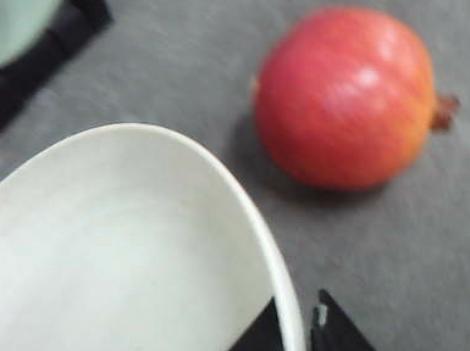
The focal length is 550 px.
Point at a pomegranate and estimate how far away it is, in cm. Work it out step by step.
Location: (349, 107)
Edges: (271, 157), (420, 41)
Span in the image = sqrt((420 - 271)^2 + (157 - 41)^2) = 189 px
True span ≈ 8.3 cm
Distance from the camera = focal length * true span / span in the image = 550 * 8.3 / 189 = 24.2 cm
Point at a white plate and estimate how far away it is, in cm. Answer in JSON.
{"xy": [105, 276], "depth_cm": 19.9}
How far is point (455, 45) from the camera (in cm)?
32.7
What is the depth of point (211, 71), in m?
0.34
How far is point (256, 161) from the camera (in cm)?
29.5
